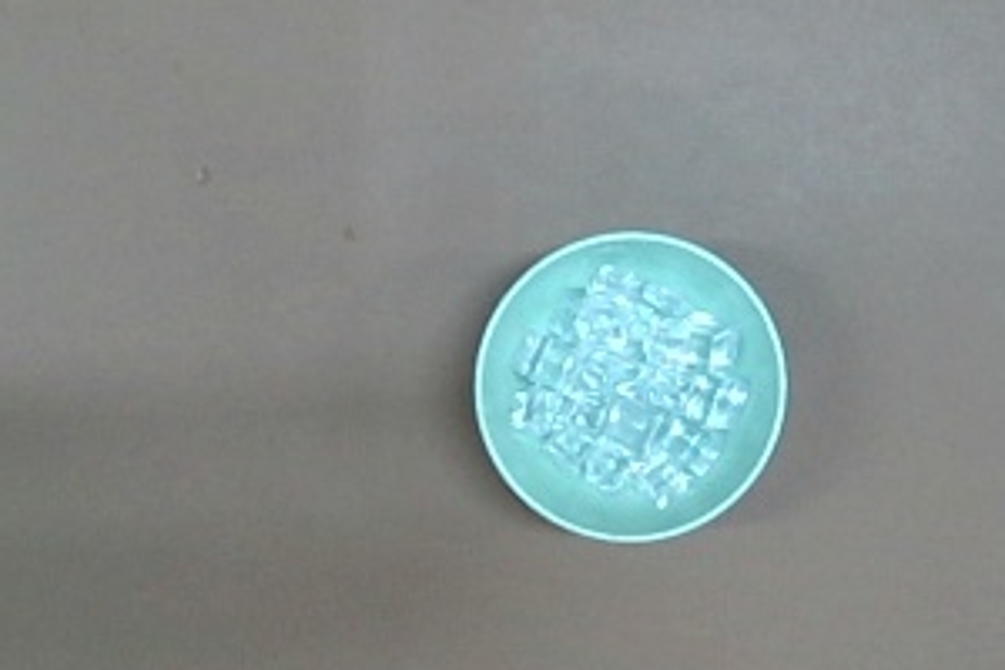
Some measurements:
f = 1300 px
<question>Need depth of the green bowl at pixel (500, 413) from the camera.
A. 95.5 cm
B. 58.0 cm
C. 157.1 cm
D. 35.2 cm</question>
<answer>B.</answer>
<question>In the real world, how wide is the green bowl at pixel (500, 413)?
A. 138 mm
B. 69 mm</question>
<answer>A.</answer>
